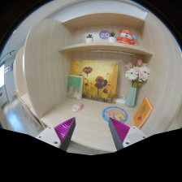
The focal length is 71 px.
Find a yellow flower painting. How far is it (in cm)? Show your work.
Position in the image: (93, 79)
Edges: (94, 60), (94, 99)
Size in the image = 99 - 60 = 39 px
Actual size ≈ 38.4 cm
Distance from the camera = focal length × actual size / size in the image = 71 × 38.4 / 39 = 69.9 cm
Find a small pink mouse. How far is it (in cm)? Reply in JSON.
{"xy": [78, 106], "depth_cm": 56.6}
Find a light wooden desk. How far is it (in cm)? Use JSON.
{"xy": [85, 126], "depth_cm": 42.6}
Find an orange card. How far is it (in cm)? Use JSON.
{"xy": [143, 112], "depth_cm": 34.2}
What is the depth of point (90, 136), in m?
0.351
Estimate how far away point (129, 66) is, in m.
0.499
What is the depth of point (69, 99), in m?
0.737
